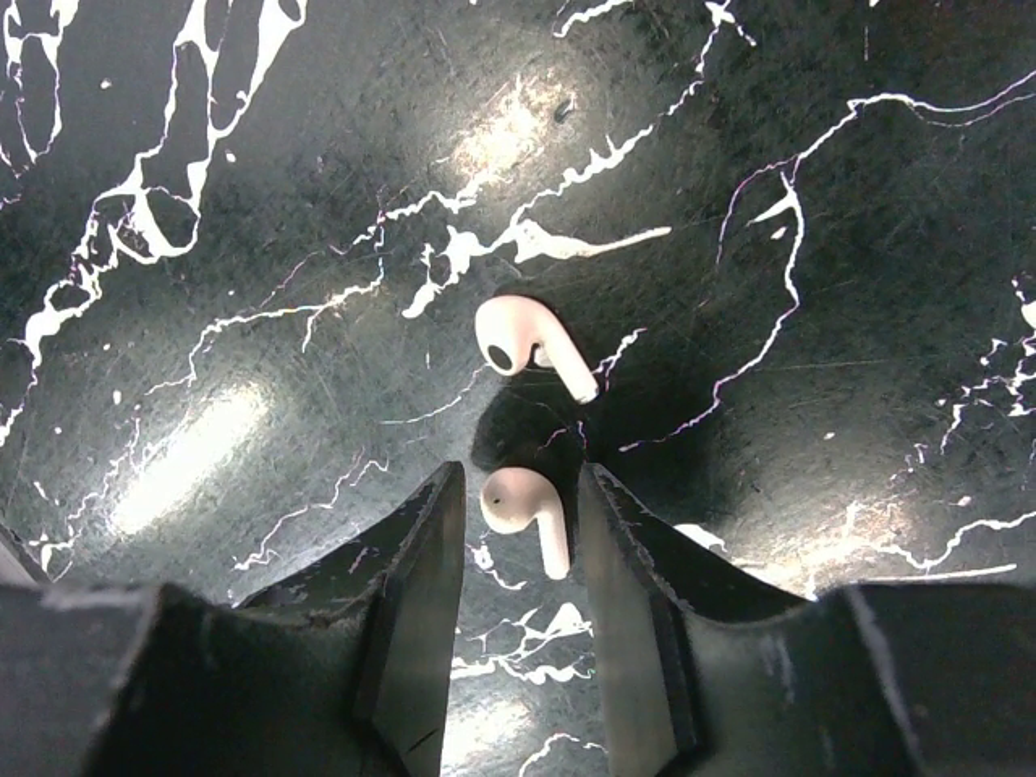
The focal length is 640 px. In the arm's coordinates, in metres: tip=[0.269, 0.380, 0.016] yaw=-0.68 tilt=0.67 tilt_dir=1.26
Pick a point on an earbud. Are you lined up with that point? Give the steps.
Earbud: pixel (520, 497)
Going straight down, the gripper lands at: (522, 471)
Gap right in the image ~ 0.001 m
Gap up in the image ~ -0.006 m
Image right, in the arm's axes = (cos(yaw), sin(yaw)) = (cos(-0.68), sin(-0.68)) = (0.778, -0.629)
Image up, in the arm's axes = (-sin(yaw), cos(yaw)) = (0.629, 0.778)
Move = gap right * image right + gap up * image up = 0.001 * (0.778, -0.629) + (-0.006) * (0.629, 0.778) = (-0.003, -0.005) m
Goal = tip + move = (0.269, 0.380) + (-0.003, -0.005) = (0.266, 0.375) m
Length of the move = sqrt((-0.003)**2 + (-0.005)**2) = 0.006 m
Lined up (within 0.02 m)? 0.006 < 0.02, so yes
